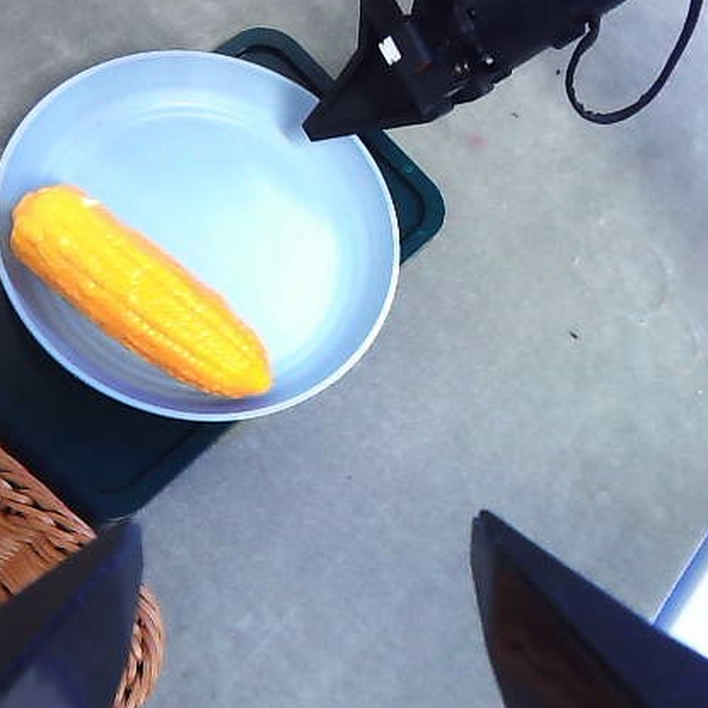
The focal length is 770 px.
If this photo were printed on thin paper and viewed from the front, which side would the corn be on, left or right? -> Left.
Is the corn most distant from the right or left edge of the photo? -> Right.
